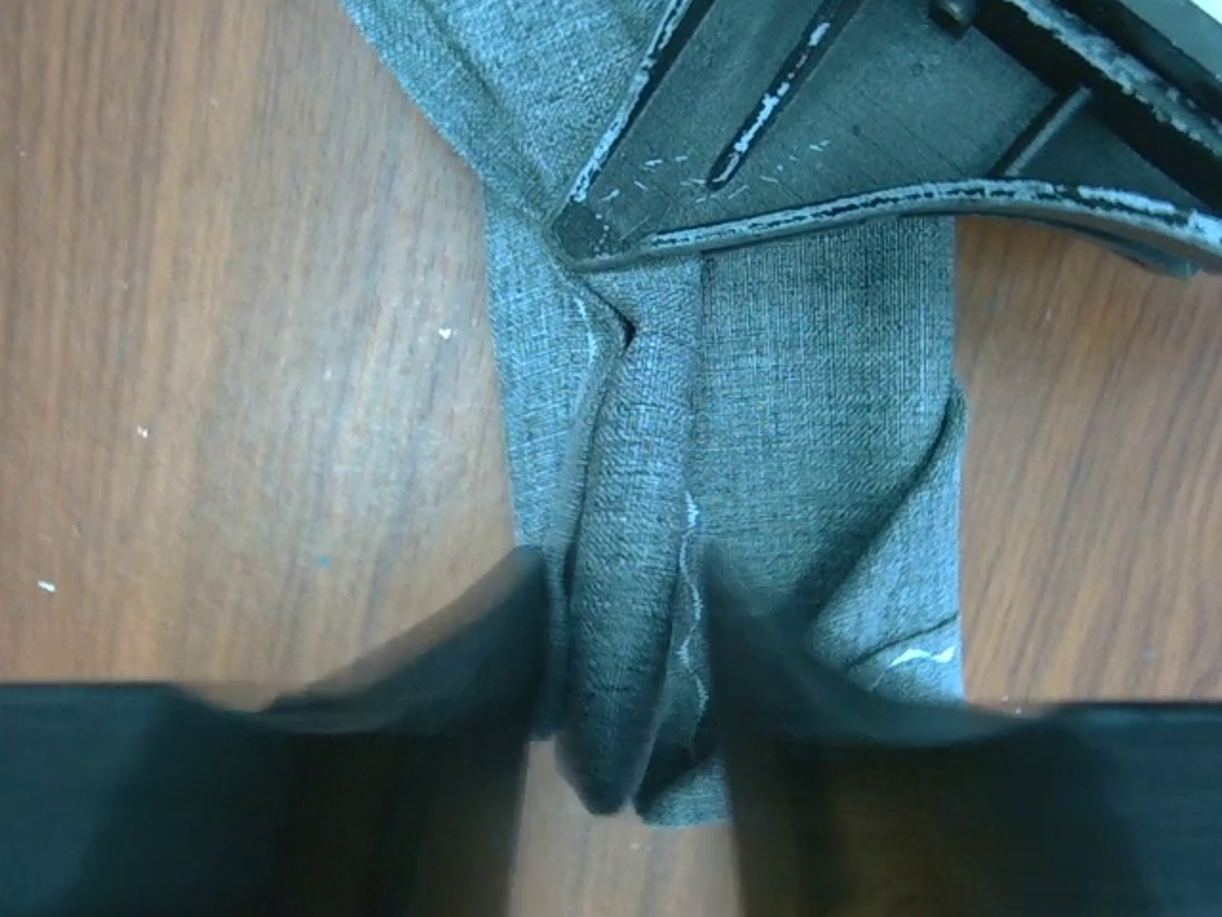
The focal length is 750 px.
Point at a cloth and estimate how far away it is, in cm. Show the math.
Location: (753, 402)
Endpoints: (504, 417), (951, 296)
Apparent span = sqrt((951 - 504)^2 + (417 - 296)^2) = 463 px
Real span ≈ 10.2 cm
Distance from the camera = focal length * real span / apparent span = 750 * 10.2 / 463 = 16.5 cm
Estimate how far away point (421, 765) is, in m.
0.059
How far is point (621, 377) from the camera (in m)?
0.147
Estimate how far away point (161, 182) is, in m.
0.170
